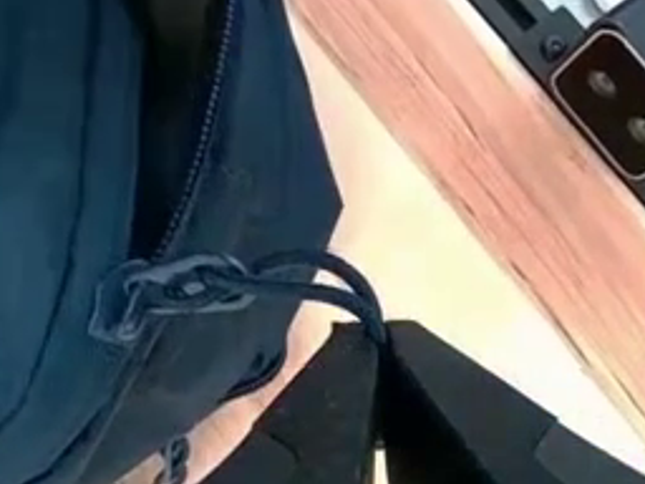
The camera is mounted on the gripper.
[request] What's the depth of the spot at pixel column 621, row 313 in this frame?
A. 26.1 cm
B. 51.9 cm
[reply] A. 26.1 cm
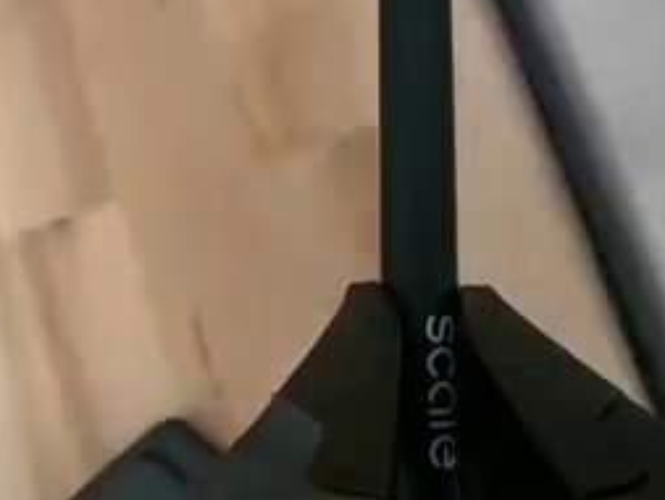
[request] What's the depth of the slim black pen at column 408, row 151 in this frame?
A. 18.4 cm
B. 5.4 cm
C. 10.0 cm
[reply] C. 10.0 cm
